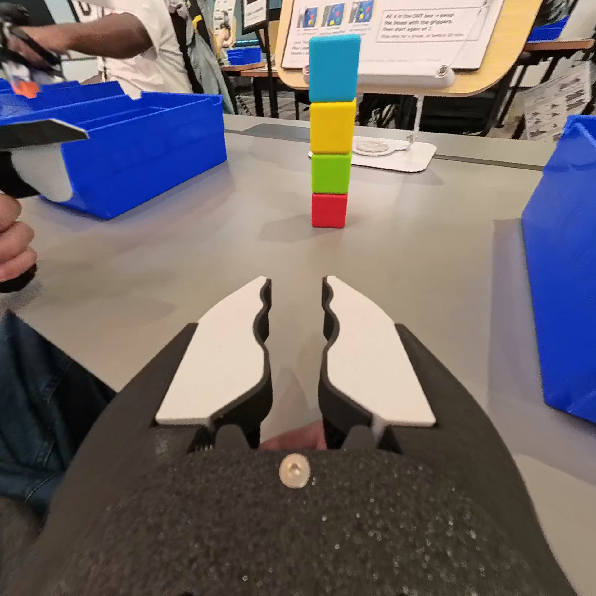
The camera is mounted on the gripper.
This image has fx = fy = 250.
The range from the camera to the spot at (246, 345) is 8 cm.
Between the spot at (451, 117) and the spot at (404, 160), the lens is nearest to the spot at (404, 160).
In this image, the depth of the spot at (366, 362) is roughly 8 cm.
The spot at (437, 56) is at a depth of 32 cm.
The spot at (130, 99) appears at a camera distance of 49 cm.
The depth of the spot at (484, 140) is 54 cm.
